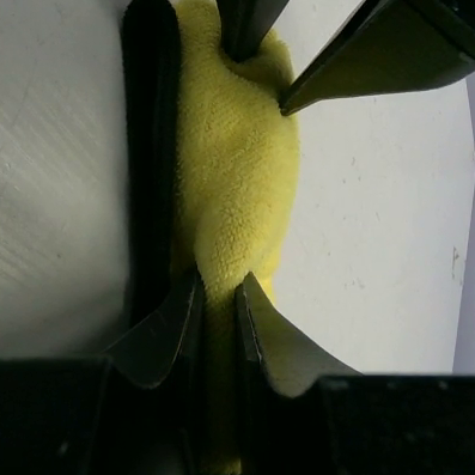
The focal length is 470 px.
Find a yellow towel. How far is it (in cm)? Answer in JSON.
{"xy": [236, 142], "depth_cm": 14.2}
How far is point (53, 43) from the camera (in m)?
0.119
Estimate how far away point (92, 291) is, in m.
0.131
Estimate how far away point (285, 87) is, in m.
0.154
